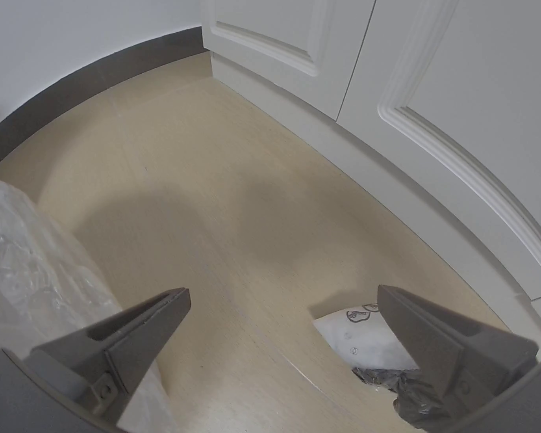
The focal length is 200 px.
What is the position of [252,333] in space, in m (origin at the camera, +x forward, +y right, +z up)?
(0.223, -0.021, -0.135)

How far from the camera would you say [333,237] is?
0.928ft

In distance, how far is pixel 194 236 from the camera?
0.891 feet

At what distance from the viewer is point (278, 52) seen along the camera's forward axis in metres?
0.260

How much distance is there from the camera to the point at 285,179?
32.5cm

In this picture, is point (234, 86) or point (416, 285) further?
point (234, 86)

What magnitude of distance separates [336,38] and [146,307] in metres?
0.297

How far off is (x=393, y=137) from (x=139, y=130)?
1.504ft

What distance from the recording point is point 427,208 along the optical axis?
0.240 m

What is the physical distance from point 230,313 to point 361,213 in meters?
0.233

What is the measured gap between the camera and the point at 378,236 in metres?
0.288

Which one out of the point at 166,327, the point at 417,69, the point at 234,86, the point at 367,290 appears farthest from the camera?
the point at 234,86

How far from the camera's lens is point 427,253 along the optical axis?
27.6 centimetres

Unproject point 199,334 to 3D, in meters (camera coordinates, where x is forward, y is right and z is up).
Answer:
(0.217, -0.082, -0.138)

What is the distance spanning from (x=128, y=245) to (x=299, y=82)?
1.136 feet

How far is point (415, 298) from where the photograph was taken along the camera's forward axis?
7.1 cm

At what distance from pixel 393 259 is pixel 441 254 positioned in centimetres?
9.2

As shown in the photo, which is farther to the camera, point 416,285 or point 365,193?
point 365,193

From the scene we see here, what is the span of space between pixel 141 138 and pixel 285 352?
0.433 m

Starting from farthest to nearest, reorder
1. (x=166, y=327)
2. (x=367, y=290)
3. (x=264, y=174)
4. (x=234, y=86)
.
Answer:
(x=234, y=86) → (x=264, y=174) → (x=367, y=290) → (x=166, y=327)

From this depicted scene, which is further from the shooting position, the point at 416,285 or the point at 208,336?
the point at 416,285

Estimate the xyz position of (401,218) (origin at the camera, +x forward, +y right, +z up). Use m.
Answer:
(0.296, 0.212, -0.009)

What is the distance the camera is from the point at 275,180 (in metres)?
0.322
